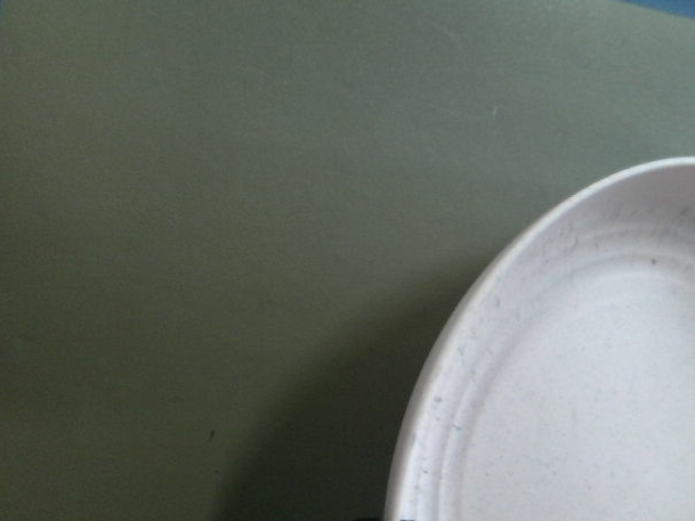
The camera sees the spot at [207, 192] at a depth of 18.4 centimetres.
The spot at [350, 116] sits 19.2 centimetres from the camera.
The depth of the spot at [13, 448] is 17.5 centimetres.
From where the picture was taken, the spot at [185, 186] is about 18.3 centimetres away.
